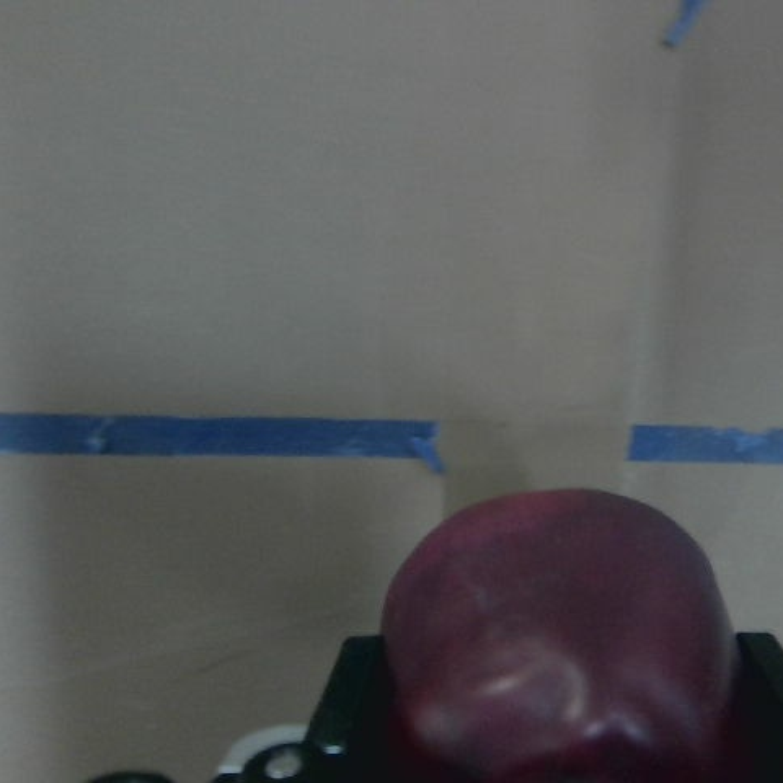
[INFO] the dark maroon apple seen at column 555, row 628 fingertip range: 23 millimetres
